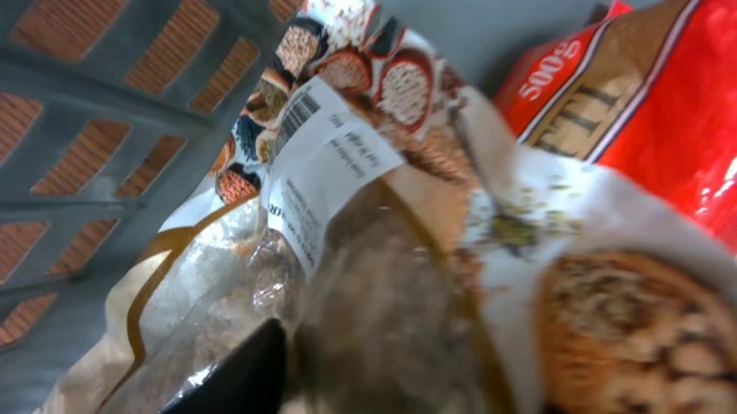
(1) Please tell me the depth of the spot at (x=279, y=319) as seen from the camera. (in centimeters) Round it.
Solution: About 10 cm from the camera.
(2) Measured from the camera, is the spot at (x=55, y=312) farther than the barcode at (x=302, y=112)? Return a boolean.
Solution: true
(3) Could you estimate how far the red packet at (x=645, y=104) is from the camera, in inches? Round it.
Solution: I'd estimate 3 in.
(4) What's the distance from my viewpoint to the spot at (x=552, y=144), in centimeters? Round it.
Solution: Somewhere near 9 cm.
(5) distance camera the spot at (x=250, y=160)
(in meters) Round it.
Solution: Roughly 0.11 m.
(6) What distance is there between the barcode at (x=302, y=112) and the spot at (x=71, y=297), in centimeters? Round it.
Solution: Somewhere around 11 cm.
